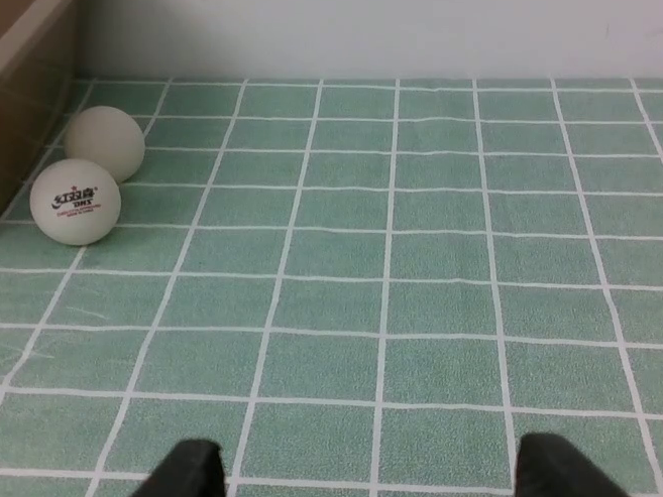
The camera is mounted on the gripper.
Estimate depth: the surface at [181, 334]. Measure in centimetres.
37.4 cm
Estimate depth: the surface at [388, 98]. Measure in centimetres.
55.1 cm
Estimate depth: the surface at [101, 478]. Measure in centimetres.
31.2 cm
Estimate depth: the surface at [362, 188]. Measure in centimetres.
46.5 cm
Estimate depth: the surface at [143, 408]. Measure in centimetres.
33.9 cm
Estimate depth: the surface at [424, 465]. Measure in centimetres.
31.1 cm
